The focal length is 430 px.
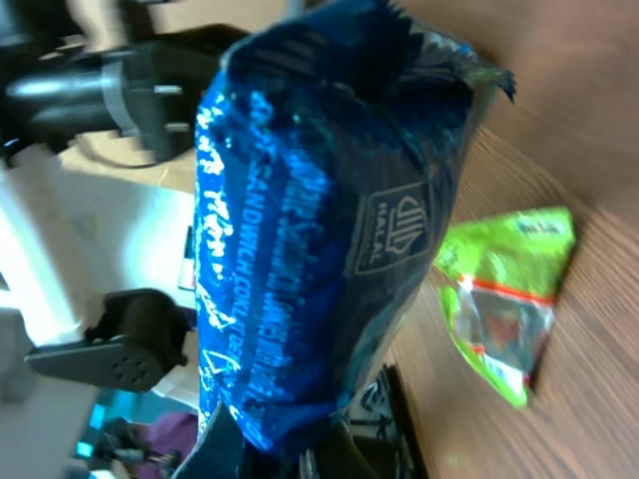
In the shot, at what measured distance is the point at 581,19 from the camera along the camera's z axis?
1.499ft

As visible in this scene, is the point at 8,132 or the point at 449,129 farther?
the point at 8,132

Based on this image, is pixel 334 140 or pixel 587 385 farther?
pixel 587 385

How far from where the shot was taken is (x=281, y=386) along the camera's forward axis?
0.067m

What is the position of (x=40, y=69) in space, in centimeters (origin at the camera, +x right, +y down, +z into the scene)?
(-19.5, -11.9, 28.2)

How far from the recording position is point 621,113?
38.6cm

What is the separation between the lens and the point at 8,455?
3.071 metres

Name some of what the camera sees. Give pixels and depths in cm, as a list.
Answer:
- packet (320, 225): 5.7 cm

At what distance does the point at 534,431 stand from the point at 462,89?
40.7cm

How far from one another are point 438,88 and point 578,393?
375mm

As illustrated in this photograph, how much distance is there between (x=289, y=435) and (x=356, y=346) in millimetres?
18

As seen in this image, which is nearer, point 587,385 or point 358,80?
point 358,80

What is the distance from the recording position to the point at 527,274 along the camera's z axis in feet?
1.322

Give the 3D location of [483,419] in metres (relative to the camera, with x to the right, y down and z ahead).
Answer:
(0.167, 0.186, 0.461)

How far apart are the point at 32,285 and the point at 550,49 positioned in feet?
1.878

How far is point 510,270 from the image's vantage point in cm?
40.9

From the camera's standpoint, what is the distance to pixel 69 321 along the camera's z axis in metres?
0.376

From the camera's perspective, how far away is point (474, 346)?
43.4 cm
